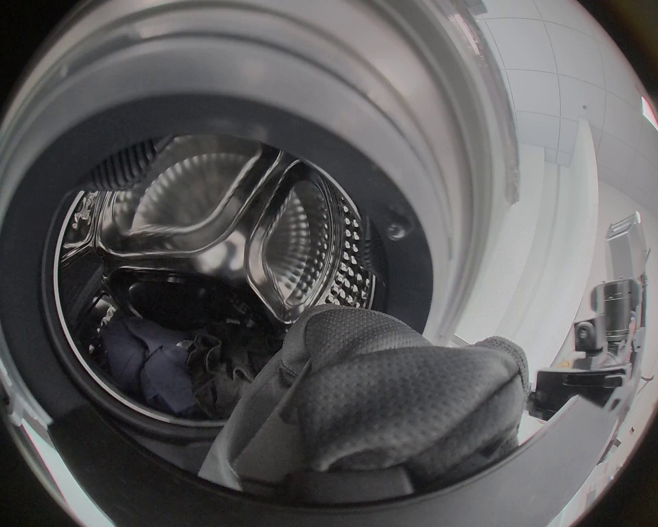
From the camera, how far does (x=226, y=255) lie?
10.87 inches

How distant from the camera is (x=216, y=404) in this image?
16.1cm

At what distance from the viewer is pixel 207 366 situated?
0.173 meters

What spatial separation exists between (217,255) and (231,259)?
25 mm

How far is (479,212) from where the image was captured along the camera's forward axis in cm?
12.0

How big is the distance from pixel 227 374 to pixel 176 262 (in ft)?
0.661

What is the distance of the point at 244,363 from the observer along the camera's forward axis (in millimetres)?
192

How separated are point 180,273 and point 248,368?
200mm

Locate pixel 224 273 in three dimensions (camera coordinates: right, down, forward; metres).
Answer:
(-0.179, 0.018, 0.281)

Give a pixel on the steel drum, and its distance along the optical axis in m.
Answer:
(205, 227), 0.249 m

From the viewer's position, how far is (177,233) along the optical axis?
0.760 feet

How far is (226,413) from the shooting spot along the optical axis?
0.535 ft

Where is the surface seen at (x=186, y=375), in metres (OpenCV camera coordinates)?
(-0.171, 0.137, 0.157)

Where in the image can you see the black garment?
[404,405]

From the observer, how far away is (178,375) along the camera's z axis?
151 millimetres
